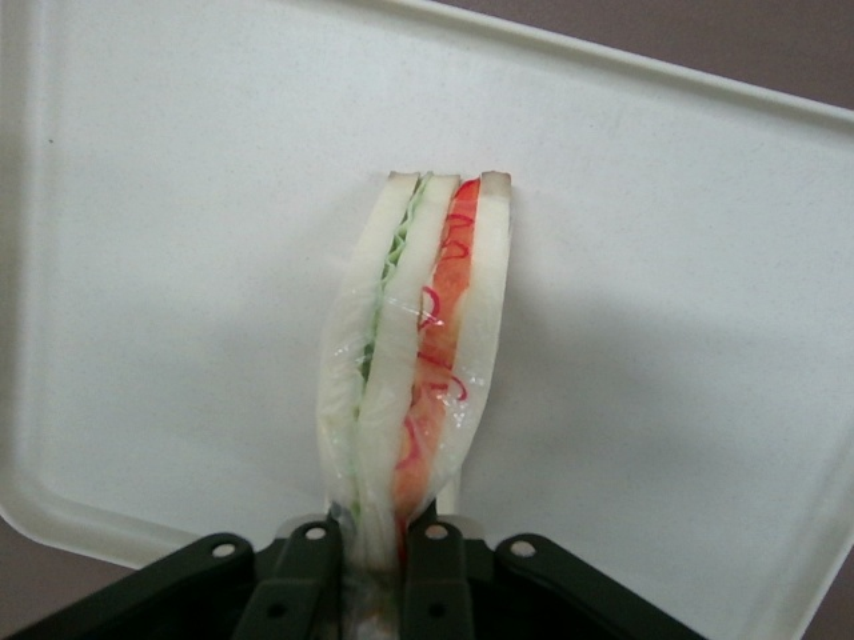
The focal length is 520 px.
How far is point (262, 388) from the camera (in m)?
0.229
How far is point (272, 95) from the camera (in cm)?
19.9
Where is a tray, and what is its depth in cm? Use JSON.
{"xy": [200, 147], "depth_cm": 20.6}
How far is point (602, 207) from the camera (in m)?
0.199
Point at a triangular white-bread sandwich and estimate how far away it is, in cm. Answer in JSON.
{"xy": [410, 339], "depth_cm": 13.7}
